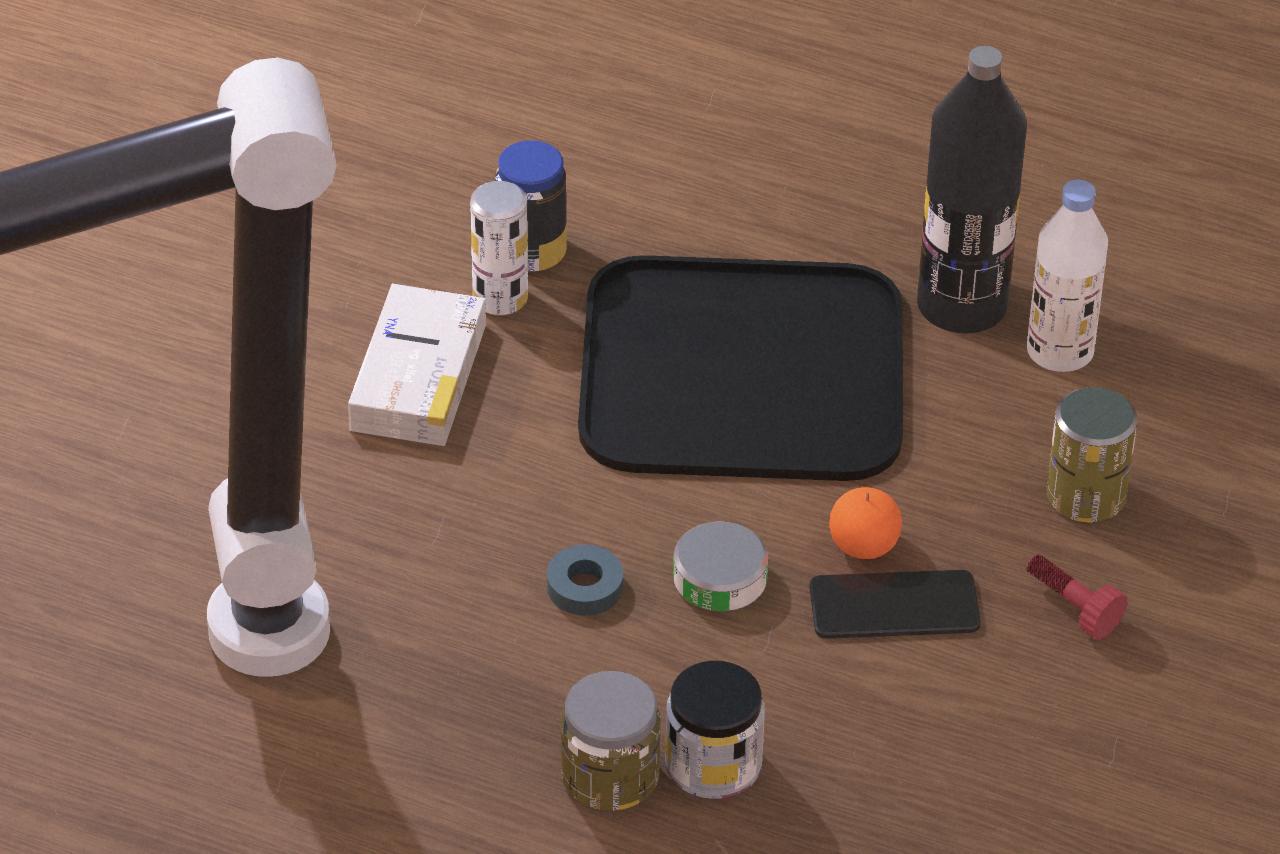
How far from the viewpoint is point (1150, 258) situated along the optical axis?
407.1 cm

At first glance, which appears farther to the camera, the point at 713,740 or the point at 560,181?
the point at 560,181

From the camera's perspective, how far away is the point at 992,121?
3.821m

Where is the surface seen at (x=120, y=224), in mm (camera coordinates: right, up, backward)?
(-509, 198, -4087)

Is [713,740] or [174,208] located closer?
[713,740]

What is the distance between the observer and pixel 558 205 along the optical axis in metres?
3.995

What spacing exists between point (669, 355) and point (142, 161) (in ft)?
2.696

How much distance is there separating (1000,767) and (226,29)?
4.004 feet

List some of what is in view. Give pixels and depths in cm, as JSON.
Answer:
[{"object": "bolt", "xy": [1091, 604], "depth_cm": 369.9}]

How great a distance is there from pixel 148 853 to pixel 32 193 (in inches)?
24.10

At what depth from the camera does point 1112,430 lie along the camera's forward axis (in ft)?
12.318

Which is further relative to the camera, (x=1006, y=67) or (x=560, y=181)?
(x=1006, y=67)

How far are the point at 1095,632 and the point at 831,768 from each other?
0.278 metres

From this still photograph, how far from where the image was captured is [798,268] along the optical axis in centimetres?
404.3

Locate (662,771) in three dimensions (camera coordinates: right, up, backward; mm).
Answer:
(19, -298, -3615)

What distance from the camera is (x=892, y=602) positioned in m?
3.744

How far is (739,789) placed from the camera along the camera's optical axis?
3588mm

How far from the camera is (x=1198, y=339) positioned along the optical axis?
3994 mm
